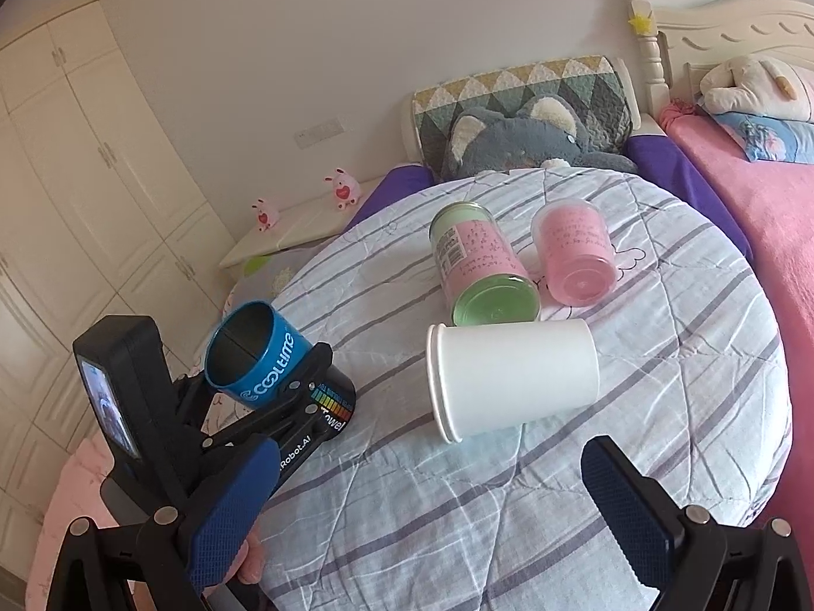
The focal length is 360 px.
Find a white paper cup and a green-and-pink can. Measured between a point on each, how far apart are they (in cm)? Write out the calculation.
White paper cup: pixel (492, 375), depth: about 18.5 cm
Green-and-pink can: pixel (485, 282), depth: about 23.6 cm
Difference across the image: about 5.6 cm
Depth difference = 23.6 - 18.5 = 5.1 cm
Straight-line distance = sqrt(difference across the image^2 + depth difference^2) = sqrt(5.6^2 + 5.1^2) = 7.6 cm
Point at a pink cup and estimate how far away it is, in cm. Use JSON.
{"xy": [570, 232], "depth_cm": 24.7}
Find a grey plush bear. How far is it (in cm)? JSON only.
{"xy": [547, 132], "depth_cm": 79.9}
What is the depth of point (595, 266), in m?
0.237
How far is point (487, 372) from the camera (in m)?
0.186
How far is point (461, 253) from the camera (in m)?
0.264
